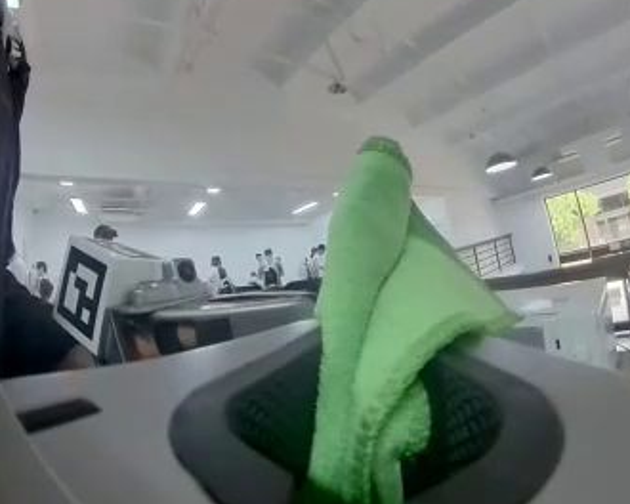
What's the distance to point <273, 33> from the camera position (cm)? It's roughly 249.0 centimeters from the lens.
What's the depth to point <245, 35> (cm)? Roughly 246.0 centimeters from the viewpoint.
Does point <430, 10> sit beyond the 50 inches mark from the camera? Yes
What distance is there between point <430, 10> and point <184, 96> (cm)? It's about 299.9 centimeters.
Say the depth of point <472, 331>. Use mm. Approximately 85 millimeters.
